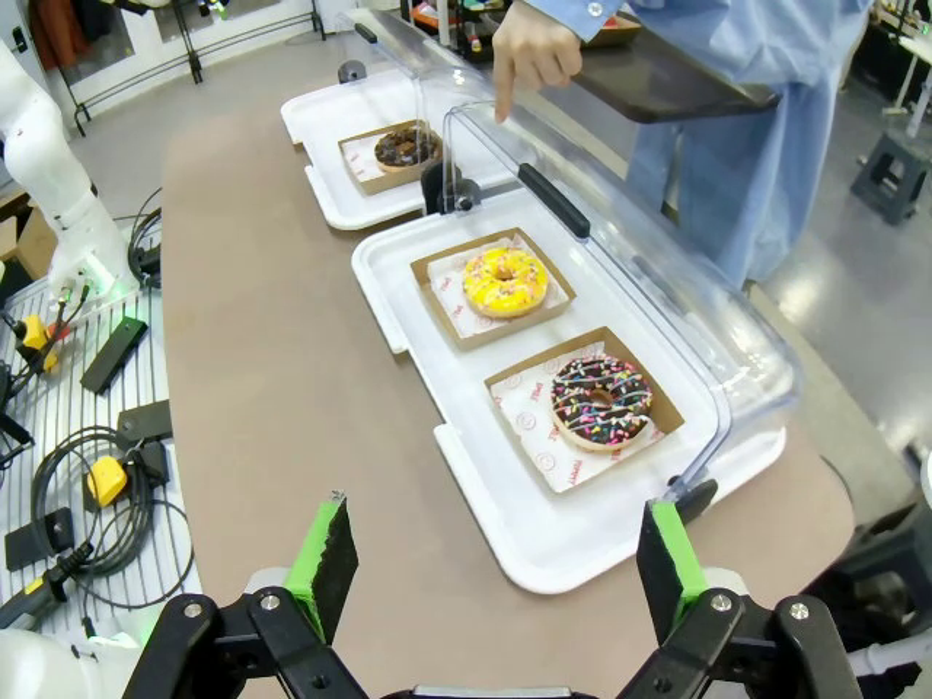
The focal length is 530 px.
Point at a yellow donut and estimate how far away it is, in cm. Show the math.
Pixel: (503, 280)
Opposite edges: (463, 282), (546, 282)
Apparent span = 546 − 463 = 83 px
Actual span ≈ 8.9 cm
Distance = focal length × actual span / apparent span = 530 × 8.9 / 83 = 56.8 cm
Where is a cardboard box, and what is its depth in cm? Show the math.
Pixel: (542, 313)
Opposite edges: (431, 309), (553, 263)
Apparent span = √((553 − 431)² + (309 − 263)²) = 130 px
Actual span ≈ 14.5 cm
Distance = focal length × actual span / apparent span = 530 × 14.5 / 130 = 59.1 cm
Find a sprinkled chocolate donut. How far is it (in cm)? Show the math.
Pixel: (600, 396)
Opposite edges: (551, 403), (650, 403)
Apparent span = 650 − 551 = 99 px
Actual span ≈ 9.0 cm
Distance = focal length × actual span / apparent span = 530 × 9.0 / 99 = 48.2 cm
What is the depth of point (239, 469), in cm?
47.9
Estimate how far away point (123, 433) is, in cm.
65.2
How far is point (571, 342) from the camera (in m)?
0.505
